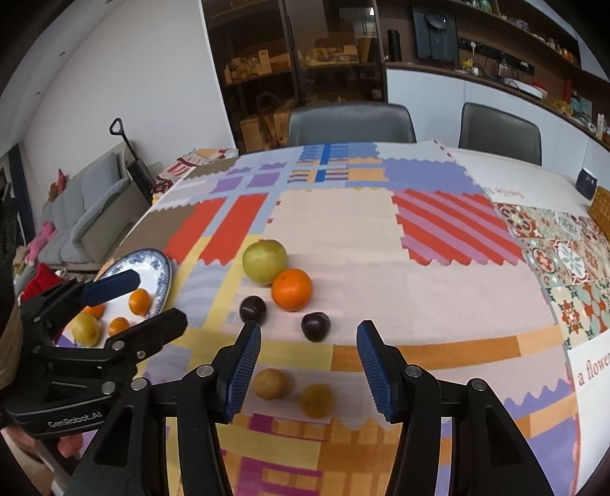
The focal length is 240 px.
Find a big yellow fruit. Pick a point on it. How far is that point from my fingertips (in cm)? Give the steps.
Where the fingertips would meet: pixel (310, 328), depth ≈ 12.9 cm
Big yellow fruit: pixel (265, 259), depth ≈ 23.4 cm
Ahead = object depth − fingertip depth = 23.4 − 12.9 = 10.5 cm
Right of the fingertips ≈ -4.4 cm
Down from the fingertips ≈ -4.0 cm
Distance = √(ahead² + right² + down²) = √(10.5² + (-4.4)² + (-4.0)²) = 12.1 cm
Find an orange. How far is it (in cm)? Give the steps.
Position in the image: (291, 288)
Opposite edges: (292, 268), (292, 311)
Size in the image = 311 − 268 = 43 px
True size ≈ 4.0 cm
Depth = focal length × true size / size in the image = 240 × 4.0 / 43 = 22.3 cm
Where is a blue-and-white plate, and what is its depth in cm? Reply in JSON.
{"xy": [153, 266], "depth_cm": 30.6}
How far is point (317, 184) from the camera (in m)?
0.42
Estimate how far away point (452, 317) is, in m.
0.20
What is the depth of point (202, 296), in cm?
26.5
